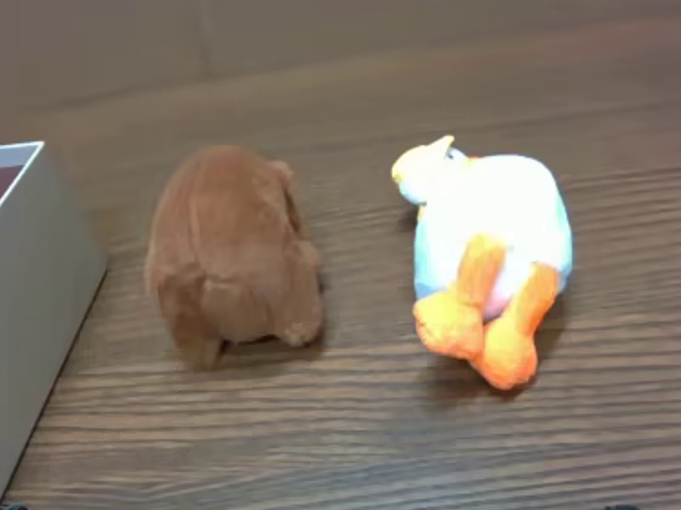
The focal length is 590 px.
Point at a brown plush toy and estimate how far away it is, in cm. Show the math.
Position in the image: (231, 264)
Opposite edges: (206, 150), (248, 340)
Size in pixels = √((248 − 206)² + (340 − 150)²) = 195 px
True size ≈ 9.7 cm
Depth = focal length × true size ÷ size in pixels = 590 × 9.7 ÷ 195 = 29.3 cm
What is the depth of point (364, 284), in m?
0.339
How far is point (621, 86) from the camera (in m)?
0.452
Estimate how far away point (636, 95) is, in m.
0.440
